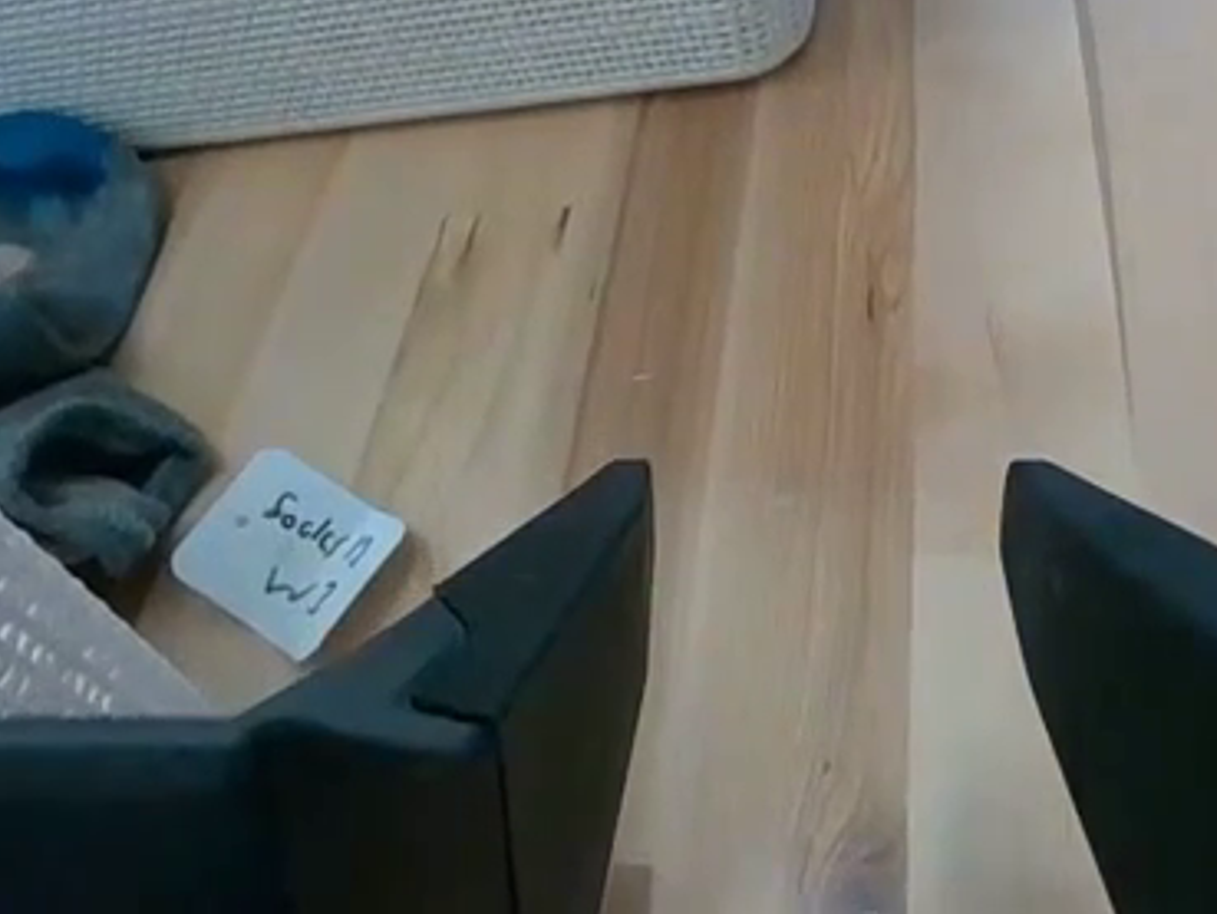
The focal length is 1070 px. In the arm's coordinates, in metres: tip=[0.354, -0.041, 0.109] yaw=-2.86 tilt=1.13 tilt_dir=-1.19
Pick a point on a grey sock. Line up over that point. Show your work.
Grey sock: at (11, 361)
Spot straight below the gripper: (916, 850)
Gap right in the image: about -0.213 m
Gap up in the image: about 0.122 m
Image right, in the arm's axes = (cos(yaw), sin(yaw)) = (cos(-2.86), sin(-2.86)) = (-0.961, -0.278)
Image up, in the arm's axes = (-sin(yaw), cos(yaw)) = (0.278, -0.961)
Move = gap right * image right + gap up * image up = -0.213 * (-0.961, -0.278) + 0.122 * (0.278, -0.961) = (0.239, -0.058) m
Goal = tip + move = (0.354, -0.041) + (0.239, -0.058) = (0.593, -0.099) m
Length of the move = sqrt(0.239^2 + (-0.058)^2) = 0.246 m
Lined up to begin with (within 0.02 m)? 0.246 >= 0.02, so no
